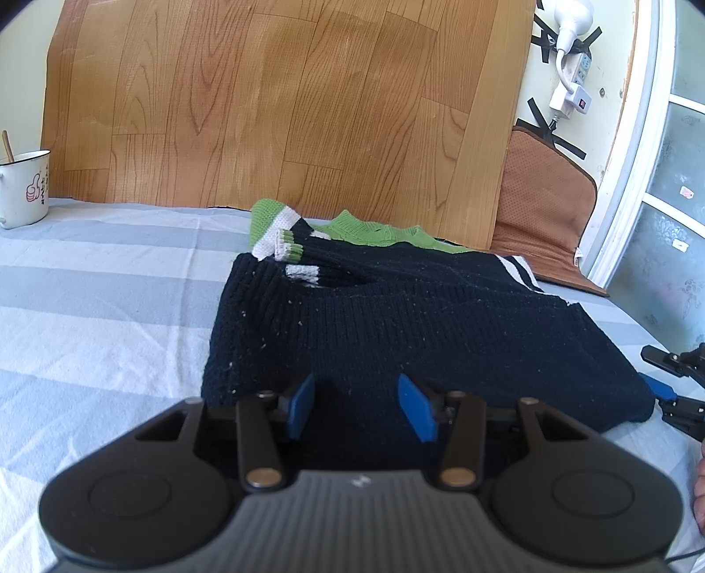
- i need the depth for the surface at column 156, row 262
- It's 23.7 centimetres away.
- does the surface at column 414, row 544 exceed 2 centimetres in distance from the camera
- Yes.
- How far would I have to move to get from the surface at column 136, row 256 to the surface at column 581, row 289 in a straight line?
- Best guess: 65.9 centimetres.
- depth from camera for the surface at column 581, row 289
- About 50.4 centimetres.
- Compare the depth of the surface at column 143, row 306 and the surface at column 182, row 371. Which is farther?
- The surface at column 143, row 306 sits farther back.
